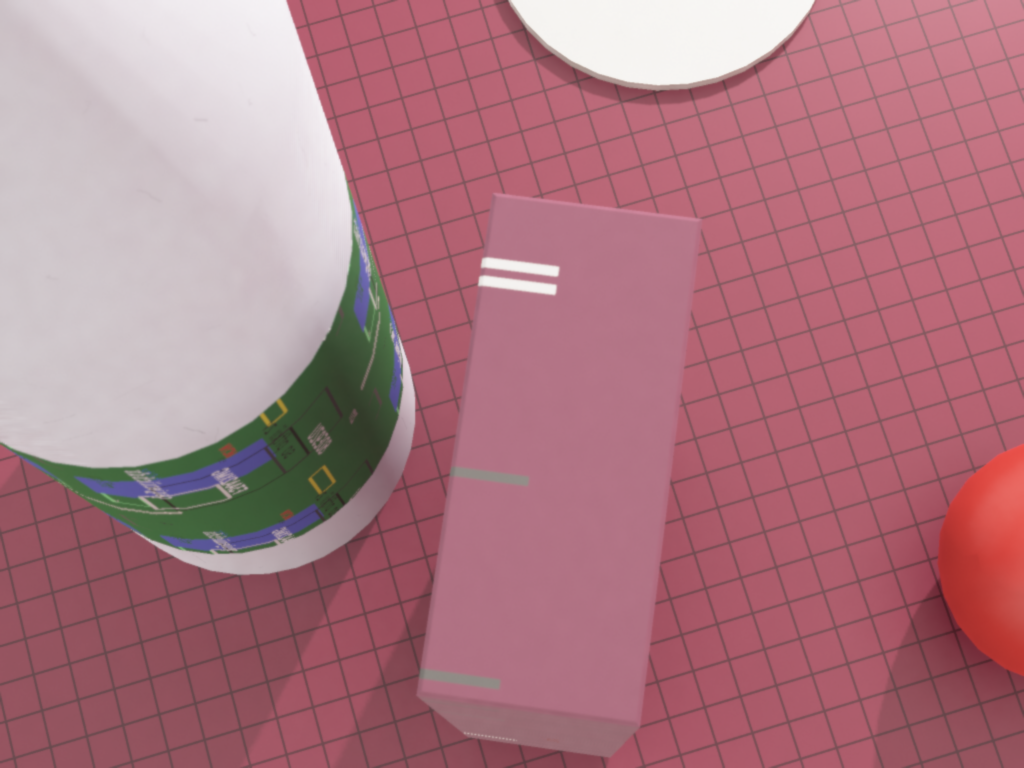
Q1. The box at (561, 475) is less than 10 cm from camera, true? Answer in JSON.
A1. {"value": false}

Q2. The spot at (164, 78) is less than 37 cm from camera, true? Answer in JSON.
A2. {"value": true}

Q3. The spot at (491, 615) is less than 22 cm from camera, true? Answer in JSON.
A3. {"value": false}

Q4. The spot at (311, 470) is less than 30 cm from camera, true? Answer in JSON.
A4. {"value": false}

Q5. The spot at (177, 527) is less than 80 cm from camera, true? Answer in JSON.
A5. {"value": true}

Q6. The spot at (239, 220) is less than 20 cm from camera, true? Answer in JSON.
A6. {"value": false}

